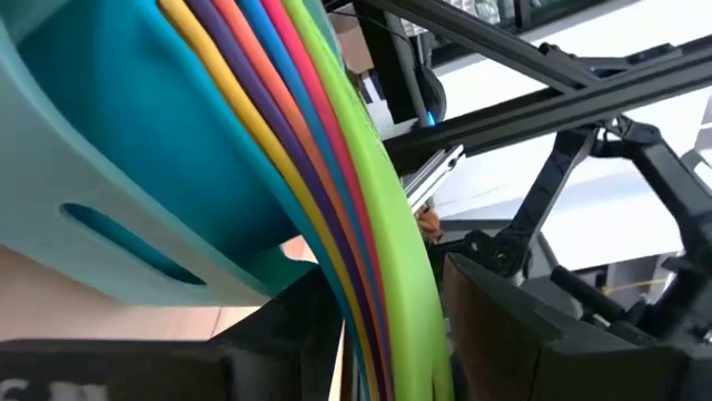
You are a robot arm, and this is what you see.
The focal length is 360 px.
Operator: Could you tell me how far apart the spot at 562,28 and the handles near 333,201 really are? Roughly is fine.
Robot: Around 3454 millimetres.
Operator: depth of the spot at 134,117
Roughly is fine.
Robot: It's 88 millimetres away.
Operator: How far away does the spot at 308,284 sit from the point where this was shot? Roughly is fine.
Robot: I'd say 82 millimetres.
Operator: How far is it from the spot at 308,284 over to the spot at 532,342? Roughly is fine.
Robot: It's about 46 millimetres.
